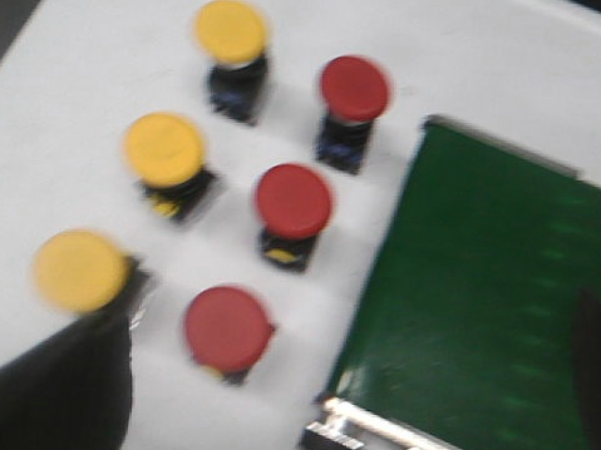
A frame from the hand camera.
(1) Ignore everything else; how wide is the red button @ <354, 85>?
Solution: It's about 3.4 centimetres across.
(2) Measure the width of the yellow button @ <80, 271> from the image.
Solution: 3.9 centimetres or so.
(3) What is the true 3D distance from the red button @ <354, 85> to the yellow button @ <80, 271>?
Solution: 15.4 centimetres
